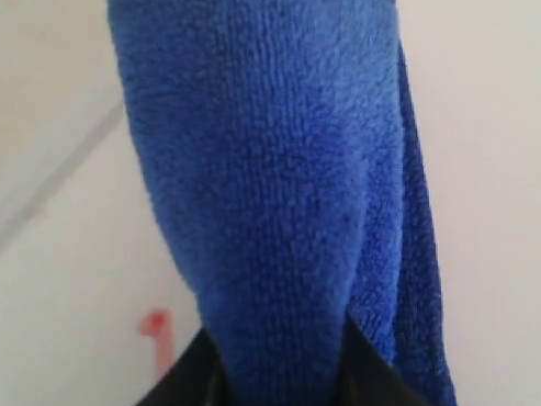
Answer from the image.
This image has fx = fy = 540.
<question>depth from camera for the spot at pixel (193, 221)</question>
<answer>0.091 m</answer>
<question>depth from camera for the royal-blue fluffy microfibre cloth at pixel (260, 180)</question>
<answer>0.088 m</answer>
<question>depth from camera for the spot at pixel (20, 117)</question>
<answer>0.180 m</answer>
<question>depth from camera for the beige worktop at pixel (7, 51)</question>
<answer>0.187 m</answer>
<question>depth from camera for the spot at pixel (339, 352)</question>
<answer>0.090 m</answer>
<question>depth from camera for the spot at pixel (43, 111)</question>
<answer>0.180 m</answer>
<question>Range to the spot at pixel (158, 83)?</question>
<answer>0.093 m</answer>
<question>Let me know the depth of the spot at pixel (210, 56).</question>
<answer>0.090 m</answer>
